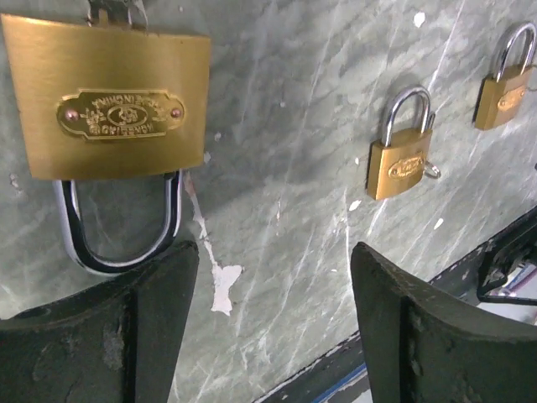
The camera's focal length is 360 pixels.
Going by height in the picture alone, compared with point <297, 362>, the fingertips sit higher.
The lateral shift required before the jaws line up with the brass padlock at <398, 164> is 63 millimeters to the right.
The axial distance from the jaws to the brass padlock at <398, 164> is 52 millimeters.
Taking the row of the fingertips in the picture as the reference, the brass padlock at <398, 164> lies above it.
